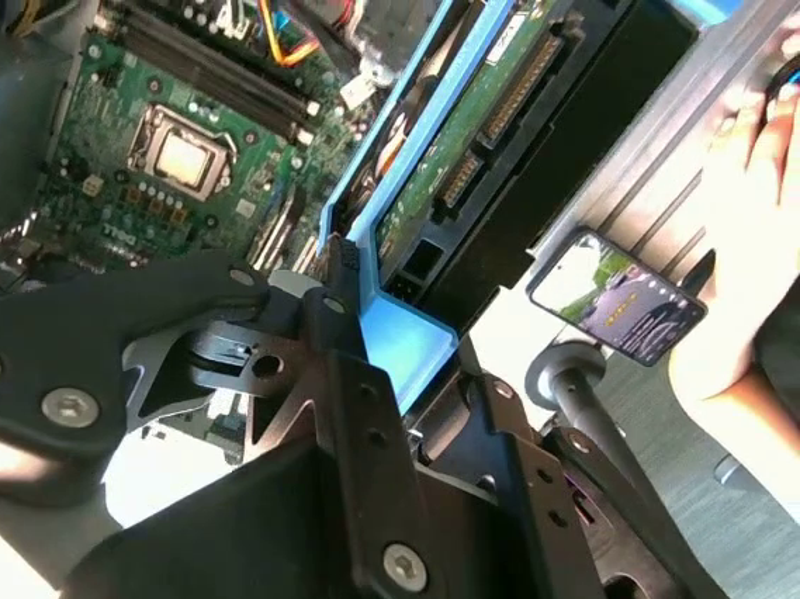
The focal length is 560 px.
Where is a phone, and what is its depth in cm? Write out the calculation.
Position in the image: (595, 287)
Edges: (593, 336), (640, 263)
Size in pixels = sqrt((640 - 593)^2 + (336 - 263)^2) = 87 px
True size: about 7.7 cm
Depth = focal length * true size / size in pixels = 560 * 7.7 / 87 = 49.6 cm
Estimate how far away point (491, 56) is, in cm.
12.4
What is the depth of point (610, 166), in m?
0.45
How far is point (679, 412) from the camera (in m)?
1.65
